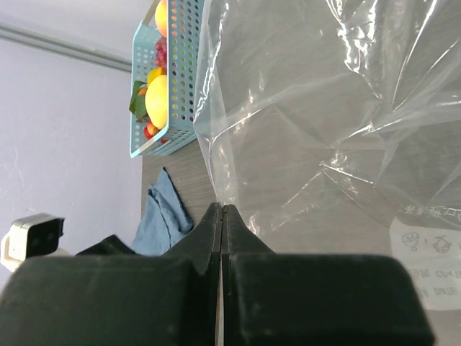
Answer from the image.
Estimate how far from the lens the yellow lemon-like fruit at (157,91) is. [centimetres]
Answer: 46 centimetres
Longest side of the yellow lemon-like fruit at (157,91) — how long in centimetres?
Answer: 8 centimetres
